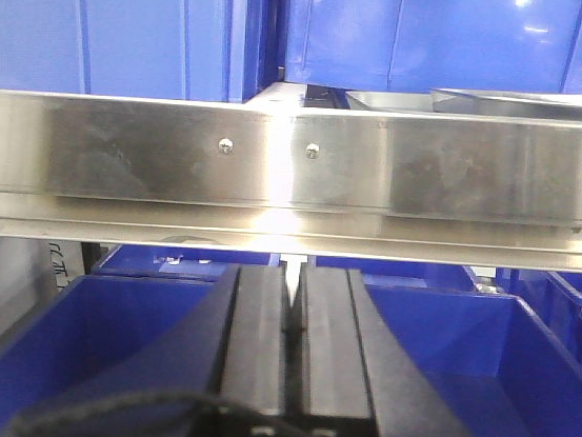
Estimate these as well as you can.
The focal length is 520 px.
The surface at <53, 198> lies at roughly 33.5 centimeters from the camera.
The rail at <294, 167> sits 32.7 centimeters from the camera.
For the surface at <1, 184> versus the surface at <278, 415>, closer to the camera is the surface at <278, 415>.
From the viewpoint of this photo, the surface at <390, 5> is 53.1 centimeters away.
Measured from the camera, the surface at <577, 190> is 32.8 centimeters away.
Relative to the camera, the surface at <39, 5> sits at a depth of 35.0 centimeters.
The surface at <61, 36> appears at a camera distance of 35.8 centimeters.
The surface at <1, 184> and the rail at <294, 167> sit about 18.8 centimeters from each other.
